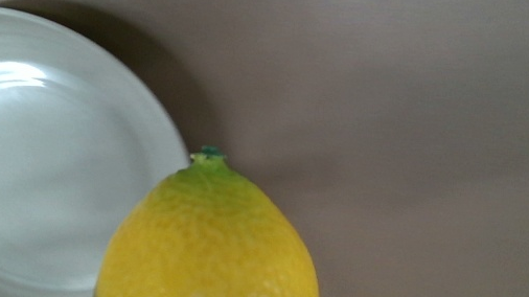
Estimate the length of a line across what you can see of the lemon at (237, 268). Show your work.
Real size ≈ 6.2 cm
Edge pixels: (100, 268), (314, 268)
Apparent size = 314 - 100 = 214 px
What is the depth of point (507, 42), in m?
0.198
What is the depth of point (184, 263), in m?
0.102
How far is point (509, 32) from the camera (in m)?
0.196
